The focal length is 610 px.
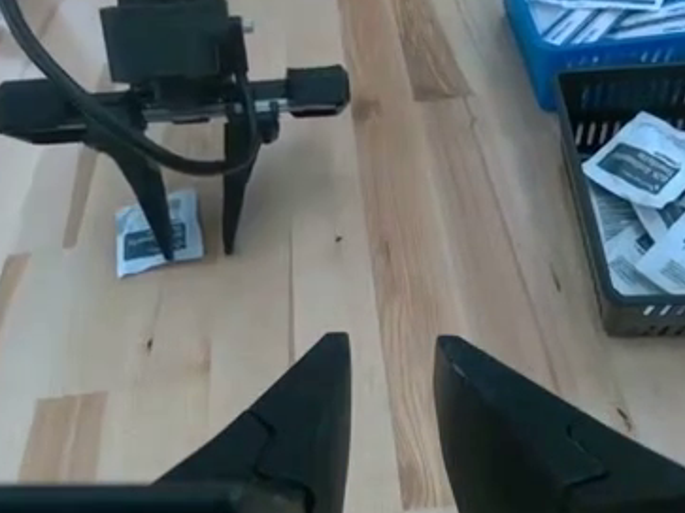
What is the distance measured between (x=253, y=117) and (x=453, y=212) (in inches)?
4.83

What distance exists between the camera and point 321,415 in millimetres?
74

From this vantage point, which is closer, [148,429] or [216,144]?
[148,429]

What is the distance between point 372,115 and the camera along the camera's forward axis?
40.8 centimetres

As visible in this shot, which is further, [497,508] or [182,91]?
[182,91]

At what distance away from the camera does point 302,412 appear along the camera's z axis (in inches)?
2.93

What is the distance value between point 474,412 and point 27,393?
0.289 meters

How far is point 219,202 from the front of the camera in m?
0.373

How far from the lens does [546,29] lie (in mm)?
382

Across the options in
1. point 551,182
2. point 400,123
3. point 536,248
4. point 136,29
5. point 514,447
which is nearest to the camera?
point 514,447

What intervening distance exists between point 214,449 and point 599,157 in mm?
316

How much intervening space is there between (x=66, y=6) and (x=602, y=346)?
53.1cm

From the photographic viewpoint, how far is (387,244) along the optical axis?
339 mm

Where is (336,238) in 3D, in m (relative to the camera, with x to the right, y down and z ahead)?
(-0.003, -0.010, 0.346)

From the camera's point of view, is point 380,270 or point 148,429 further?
point 380,270

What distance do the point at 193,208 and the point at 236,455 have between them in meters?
0.324

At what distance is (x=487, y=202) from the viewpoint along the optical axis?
34.9 cm

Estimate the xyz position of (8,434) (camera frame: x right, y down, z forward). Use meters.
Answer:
(-0.161, 0.086, 0.293)

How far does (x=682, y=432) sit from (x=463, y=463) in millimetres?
216

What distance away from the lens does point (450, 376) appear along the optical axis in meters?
0.092

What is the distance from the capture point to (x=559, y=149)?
0.370 meters

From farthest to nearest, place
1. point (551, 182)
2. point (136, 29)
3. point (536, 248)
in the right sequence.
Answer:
point (551, 182)
point (536, 248)
point (136, 29)

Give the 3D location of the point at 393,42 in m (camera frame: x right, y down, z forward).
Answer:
(0.038, -0.160, 0.457)
